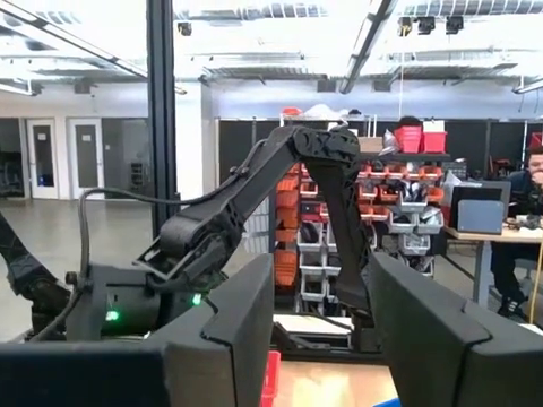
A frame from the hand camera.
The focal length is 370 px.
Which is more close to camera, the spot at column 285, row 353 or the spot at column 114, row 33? the spot at column 285, row 353
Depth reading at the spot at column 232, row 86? 4.87 metres
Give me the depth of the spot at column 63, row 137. 5.04 metres
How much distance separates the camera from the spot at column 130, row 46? 4.28 metres
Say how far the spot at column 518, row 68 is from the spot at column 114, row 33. 4.59 metres
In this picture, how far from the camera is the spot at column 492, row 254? 2.54 metres
